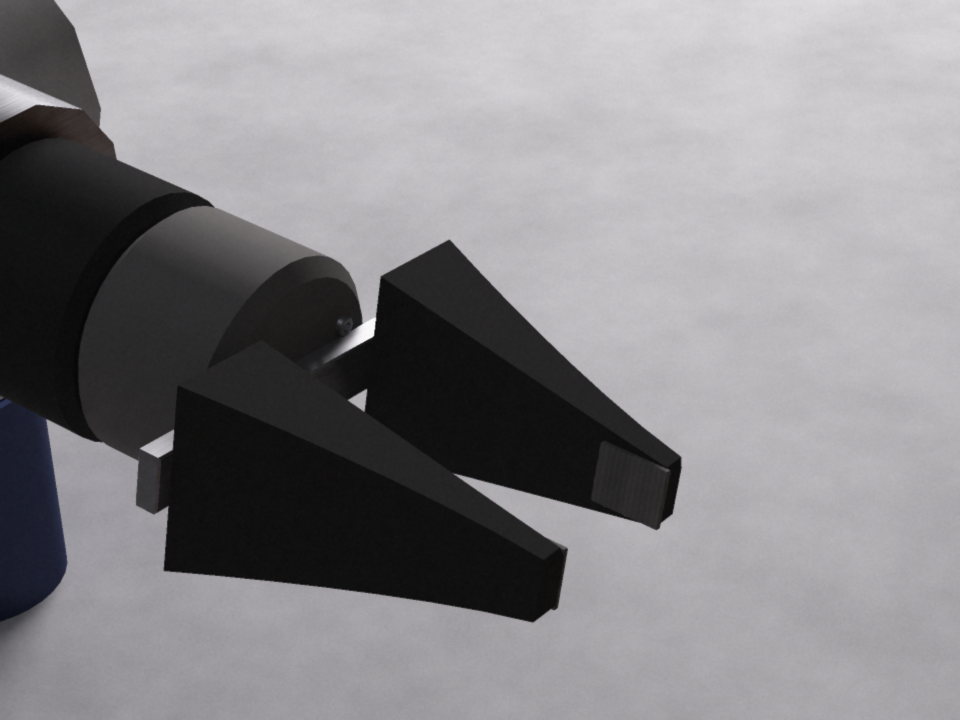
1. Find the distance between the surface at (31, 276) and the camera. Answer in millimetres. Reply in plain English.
The surface at (31, 276) sits about 545mm away.
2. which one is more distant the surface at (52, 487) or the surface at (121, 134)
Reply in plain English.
The surface at (121, 134), I'd say.
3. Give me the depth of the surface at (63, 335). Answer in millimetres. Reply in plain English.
541mm from the camera.
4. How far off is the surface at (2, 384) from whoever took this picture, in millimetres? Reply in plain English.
Roughly 562mm.
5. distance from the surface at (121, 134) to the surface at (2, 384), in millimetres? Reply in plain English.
Roughly 633mm.
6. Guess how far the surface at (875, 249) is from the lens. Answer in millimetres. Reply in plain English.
The surface at (875, 249) sits about 1052mm away.
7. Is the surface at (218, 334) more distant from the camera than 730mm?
no
